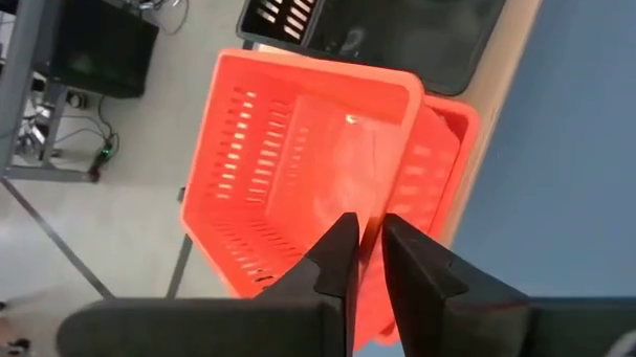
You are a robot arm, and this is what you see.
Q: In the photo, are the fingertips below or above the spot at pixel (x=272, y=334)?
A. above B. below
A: A
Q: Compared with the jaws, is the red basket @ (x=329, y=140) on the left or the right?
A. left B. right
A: A
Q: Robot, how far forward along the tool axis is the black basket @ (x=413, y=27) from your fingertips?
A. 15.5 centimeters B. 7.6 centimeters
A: A
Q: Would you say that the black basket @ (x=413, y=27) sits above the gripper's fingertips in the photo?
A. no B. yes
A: B
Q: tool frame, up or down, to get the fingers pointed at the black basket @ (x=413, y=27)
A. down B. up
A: B
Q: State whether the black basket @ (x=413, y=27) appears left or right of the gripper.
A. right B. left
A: A
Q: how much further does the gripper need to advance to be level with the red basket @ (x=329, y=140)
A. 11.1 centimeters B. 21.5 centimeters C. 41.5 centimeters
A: A
